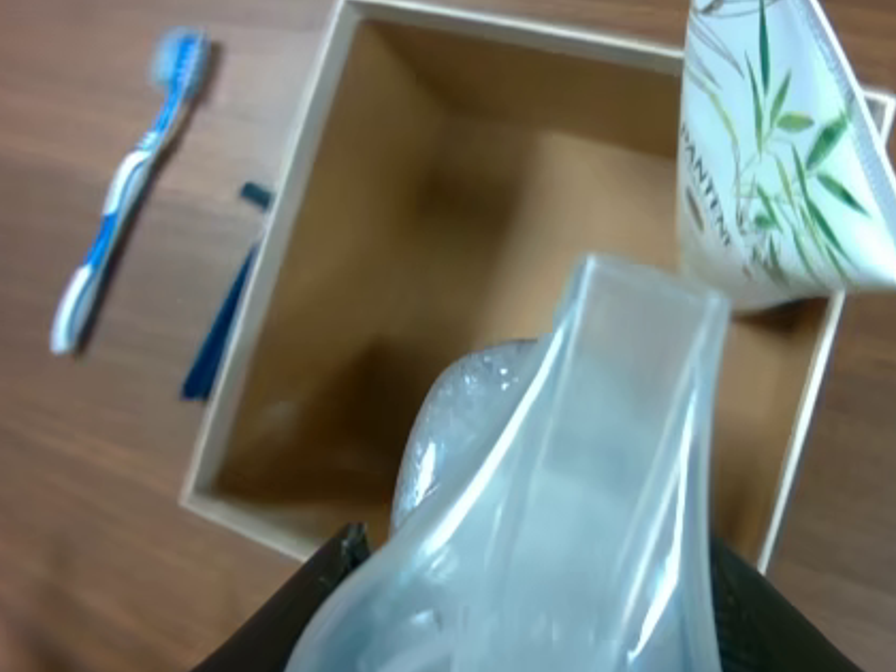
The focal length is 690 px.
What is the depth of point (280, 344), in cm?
25.5
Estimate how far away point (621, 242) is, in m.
0.310
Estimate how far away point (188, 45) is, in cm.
36.6
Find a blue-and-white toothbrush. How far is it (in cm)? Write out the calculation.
Location: (180, 54)
Edge pixels: (70, 352), (192, 31)
Size in pixels = sqrt((192 - 70)**2 + (352 - 31)**2) = 343 px
Actual size ~ 18.5 cm
Distance = focal length * actual size / size in pixels = 690 * 18.5 / 343 = 37.2 cm
